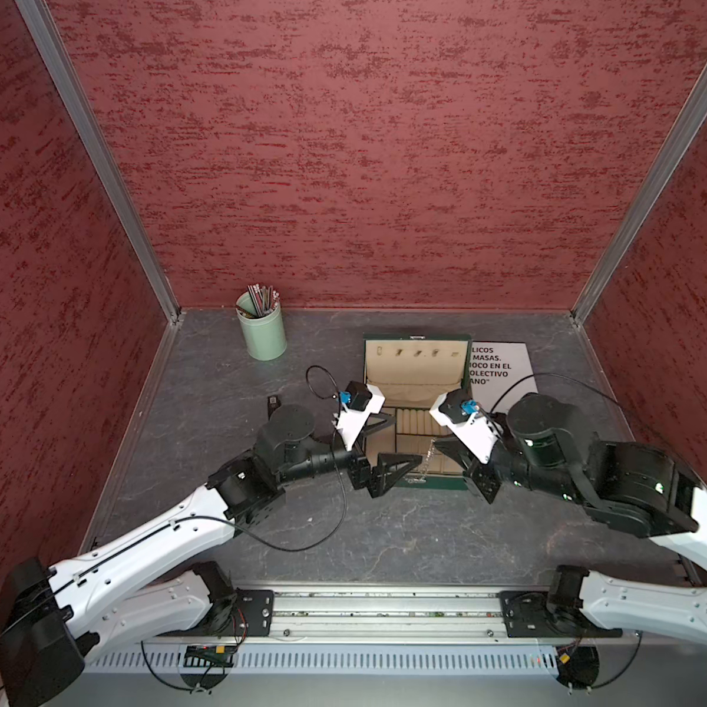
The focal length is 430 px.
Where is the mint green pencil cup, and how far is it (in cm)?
(265, 336), 105.7 cm
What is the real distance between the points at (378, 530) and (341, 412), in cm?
38.9
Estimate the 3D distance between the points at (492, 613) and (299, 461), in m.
0.50
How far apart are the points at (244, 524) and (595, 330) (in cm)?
109.2
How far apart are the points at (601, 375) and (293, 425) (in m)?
0.98
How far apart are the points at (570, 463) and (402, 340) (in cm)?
49.1
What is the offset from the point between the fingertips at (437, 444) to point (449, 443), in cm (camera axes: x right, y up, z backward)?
0.9, 1.0, 4.2
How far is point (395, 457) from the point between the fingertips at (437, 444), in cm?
7.5
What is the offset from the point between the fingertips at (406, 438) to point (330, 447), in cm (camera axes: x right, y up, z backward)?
-11.6, -1.1, 1.1
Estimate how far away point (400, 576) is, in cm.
79.7
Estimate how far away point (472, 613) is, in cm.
76.7
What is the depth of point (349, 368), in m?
1.10
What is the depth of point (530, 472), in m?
0.48
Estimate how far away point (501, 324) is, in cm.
121.3
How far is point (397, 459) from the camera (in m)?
0.58
